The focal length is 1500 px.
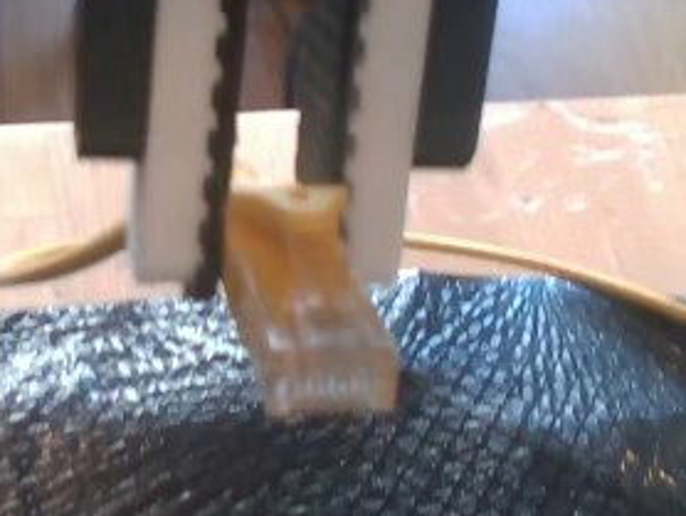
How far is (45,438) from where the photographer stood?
504mm

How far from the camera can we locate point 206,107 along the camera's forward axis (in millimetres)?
174

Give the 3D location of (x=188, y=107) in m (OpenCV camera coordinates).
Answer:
(-0.018, -0.018, 0.174)

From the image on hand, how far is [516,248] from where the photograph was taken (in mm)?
700

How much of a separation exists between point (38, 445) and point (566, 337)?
0.204 m

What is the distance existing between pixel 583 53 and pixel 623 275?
48.09 inches

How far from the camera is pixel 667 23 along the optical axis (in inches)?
76.47

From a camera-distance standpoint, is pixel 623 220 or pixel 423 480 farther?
pixel 623 220

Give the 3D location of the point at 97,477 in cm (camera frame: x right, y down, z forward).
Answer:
(-8.2, 7.3, 49.9)

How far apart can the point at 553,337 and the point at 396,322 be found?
0.060 meters

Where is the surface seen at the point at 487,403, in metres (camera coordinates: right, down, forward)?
(0.051, 0.052, 0.546)

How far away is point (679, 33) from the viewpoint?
76.09 inches

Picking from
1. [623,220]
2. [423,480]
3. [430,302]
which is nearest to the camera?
[423,480]

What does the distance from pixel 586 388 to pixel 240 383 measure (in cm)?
12.7

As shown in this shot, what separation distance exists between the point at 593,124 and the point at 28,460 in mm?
374

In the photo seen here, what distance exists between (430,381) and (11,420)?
151 mm

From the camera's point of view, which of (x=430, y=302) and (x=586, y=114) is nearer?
(x=430, y=302)

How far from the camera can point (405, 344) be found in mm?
560

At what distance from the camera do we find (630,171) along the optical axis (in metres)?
0.744

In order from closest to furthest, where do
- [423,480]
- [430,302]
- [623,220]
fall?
[423,480], [430,302], [623,220]

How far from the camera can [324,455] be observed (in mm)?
521

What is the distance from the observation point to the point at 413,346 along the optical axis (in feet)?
1.839
